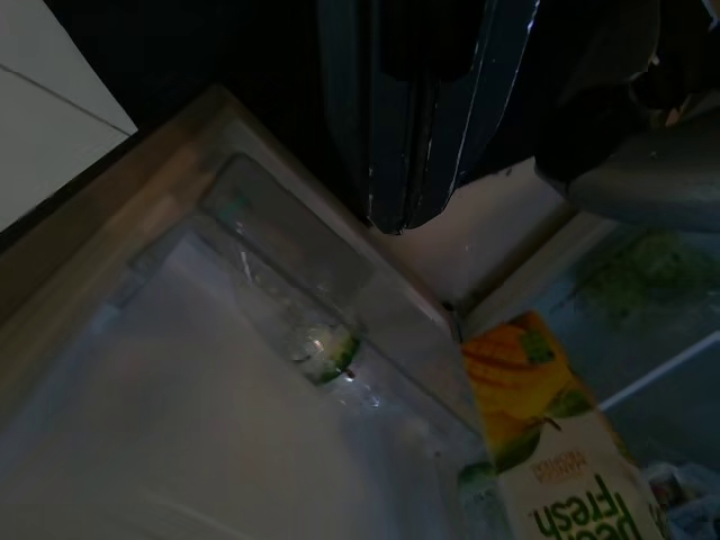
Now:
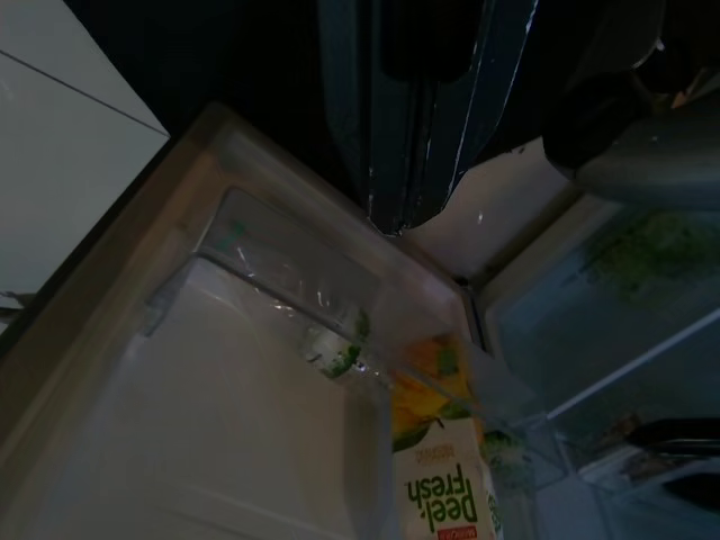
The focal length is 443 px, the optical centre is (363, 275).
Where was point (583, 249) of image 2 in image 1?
[571, 274]
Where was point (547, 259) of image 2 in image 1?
[535, 284]
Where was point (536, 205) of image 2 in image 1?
[523, 229]
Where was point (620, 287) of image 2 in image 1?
[610, 313]
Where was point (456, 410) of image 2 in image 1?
moved
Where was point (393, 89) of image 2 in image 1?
on the gripper
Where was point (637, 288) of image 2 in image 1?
[627, 314]
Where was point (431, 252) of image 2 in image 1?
[417, 275]
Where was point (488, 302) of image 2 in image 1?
[475, 328]
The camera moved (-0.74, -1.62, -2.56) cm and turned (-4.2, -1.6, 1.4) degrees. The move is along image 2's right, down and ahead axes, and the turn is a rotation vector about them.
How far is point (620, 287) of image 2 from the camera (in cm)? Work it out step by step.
In image 1: (610, 313)
Lens distortion: small
With the camera's turn undone = (610, 313) rotated by (4.2, 1.6, -1.4) degrees = (626, 275)
Disparity in y = 275 - 287 = -12 px
Pixels from centre = 275 - 275 = 0 px
Depth = (focal length * move down - pixels from centre * move ahead) / disparity = (443 * (-1.62) - 0 * (-2.56)) / (-12) = (-717.66 - 0) / (-12) = -717.66 / (-12) = 59.8 cm
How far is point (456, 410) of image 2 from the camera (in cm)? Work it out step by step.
In image 1: it moved, so can't triangulate
Depth by eye: about 37.1 cm
